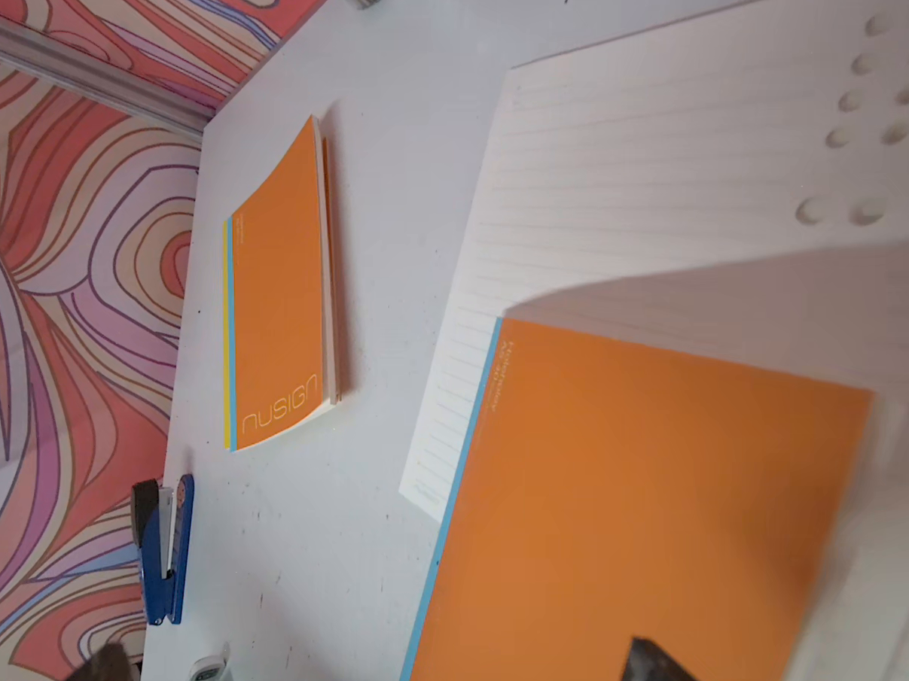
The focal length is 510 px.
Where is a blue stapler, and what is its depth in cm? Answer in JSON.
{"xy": [160, 507], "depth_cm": 55.8}
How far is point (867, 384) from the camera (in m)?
0.14
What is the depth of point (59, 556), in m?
0.66
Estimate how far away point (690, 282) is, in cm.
17.6
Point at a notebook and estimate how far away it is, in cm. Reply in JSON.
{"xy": [281, 378], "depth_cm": 38.4}
